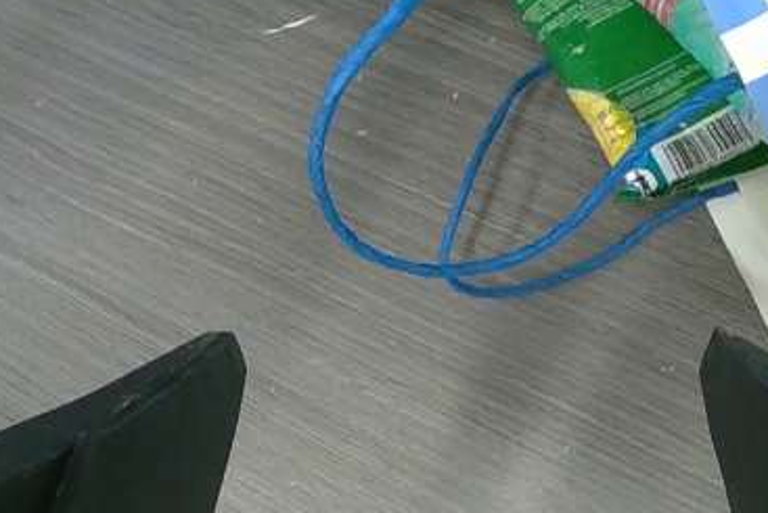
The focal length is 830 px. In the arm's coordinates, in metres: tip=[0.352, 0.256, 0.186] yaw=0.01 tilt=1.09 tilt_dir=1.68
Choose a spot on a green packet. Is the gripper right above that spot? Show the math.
Green packet: pixel (624, 68)
Going straight down, the gripper lands at: (560, 394)
Offset right in the picture: about 0.030 m
Offset up in the picture: about 0.112 m
Picture right, in the arm's axes = (cos(yaw), sin(yaw)) = (cos(0.01), sin(0.01)) = (1.000, 0.010)
Picture up, in the arm's axes = (-sin(yaw), cos(yaw)) = (-0.010, 1.000)
Move = offset right * picture right + offset up * picture up = 0.030 * (1.000, 0.010) + 0.112 * (-0.010, 1.000) = (0.029, 0.112) m
New position = tip + move = (0.352, 0.256) + (0.029, 0.112) = (0.381, 0.368) m
Distance to move = sqrt(0.029^2 + 0.112^2) = 0.116 m
Lined up (within 0.02 m)? 0.116 >= 0.02, so no
